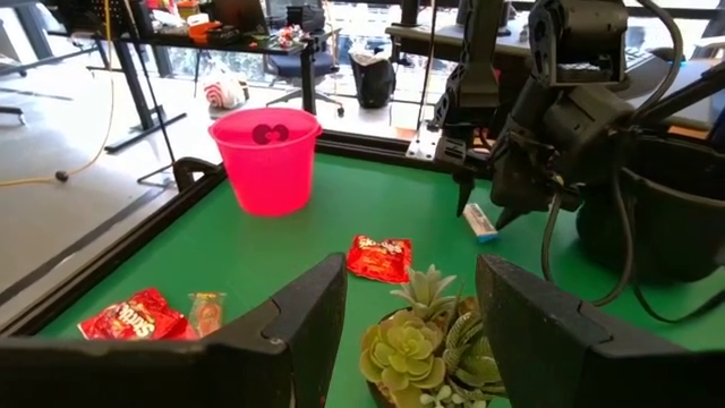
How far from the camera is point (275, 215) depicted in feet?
1.73

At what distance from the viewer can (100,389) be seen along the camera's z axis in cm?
3.8

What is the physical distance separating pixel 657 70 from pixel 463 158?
88.4 cm

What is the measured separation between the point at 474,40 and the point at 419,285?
397 millimetres

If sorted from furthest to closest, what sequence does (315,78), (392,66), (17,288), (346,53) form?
(346,53) > (392,66) > (315,78) > (17,288)

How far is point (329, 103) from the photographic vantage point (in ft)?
10.62

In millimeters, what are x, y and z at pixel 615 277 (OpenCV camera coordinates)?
(303, 84, 440)

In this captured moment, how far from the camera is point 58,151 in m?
2.49

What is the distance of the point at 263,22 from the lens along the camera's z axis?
1982mm

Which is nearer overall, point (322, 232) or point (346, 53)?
point (322, 232)

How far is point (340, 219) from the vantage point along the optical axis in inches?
20.72

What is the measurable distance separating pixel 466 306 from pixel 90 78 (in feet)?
15.03

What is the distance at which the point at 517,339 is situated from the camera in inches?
3.06

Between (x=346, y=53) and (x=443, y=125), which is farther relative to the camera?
(x=346, y=53)

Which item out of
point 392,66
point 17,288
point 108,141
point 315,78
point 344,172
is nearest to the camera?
point 344,172

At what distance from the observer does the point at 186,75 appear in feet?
11.91

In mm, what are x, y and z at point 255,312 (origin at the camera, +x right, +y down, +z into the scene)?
(-22, 20, 71)

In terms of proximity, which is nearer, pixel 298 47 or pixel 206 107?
pixel 298 47

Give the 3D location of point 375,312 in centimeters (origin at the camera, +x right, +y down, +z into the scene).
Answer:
(1.0, 11.1, 39.0)

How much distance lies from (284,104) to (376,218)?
9.370 feet

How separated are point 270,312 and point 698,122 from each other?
0.90 m

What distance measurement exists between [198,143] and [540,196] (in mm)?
2701

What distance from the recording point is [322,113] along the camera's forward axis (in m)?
3.08
